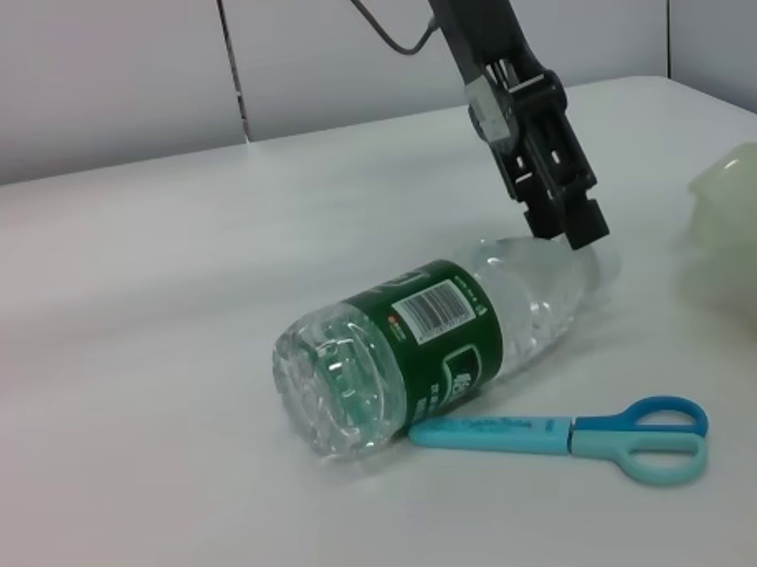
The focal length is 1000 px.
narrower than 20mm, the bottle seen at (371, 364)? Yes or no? No
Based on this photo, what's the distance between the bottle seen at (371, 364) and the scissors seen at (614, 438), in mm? 102mm
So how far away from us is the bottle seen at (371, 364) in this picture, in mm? 393mm
